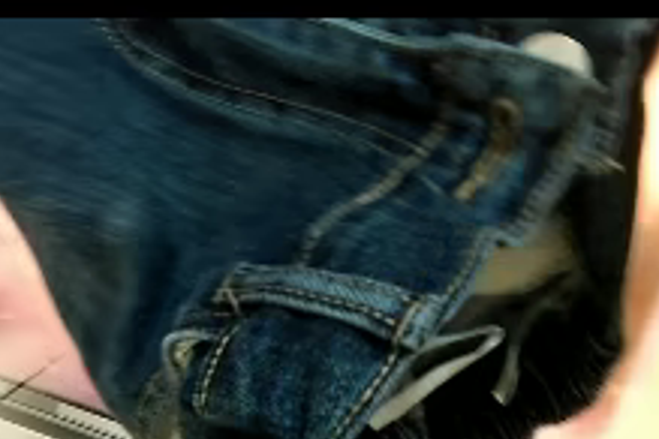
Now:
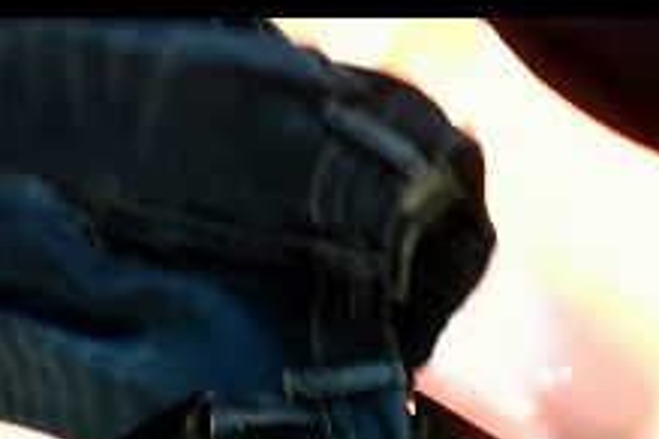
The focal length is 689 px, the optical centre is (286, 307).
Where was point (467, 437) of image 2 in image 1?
on the gripper
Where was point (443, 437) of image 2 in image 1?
on the gripper
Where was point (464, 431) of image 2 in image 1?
on the gripper
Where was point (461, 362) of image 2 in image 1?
out of view
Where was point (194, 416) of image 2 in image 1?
on the gripper
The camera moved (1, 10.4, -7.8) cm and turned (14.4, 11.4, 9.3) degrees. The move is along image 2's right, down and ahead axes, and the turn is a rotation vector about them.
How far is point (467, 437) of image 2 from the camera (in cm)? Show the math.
Same point in image 1: it moves with the camera, so can't triangulate
Depth ≈ 16.3 cm
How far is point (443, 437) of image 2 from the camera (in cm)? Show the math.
Same point in image 1: it moves with the camera, so can't triangulate
Depth ≈ 16.4 cm
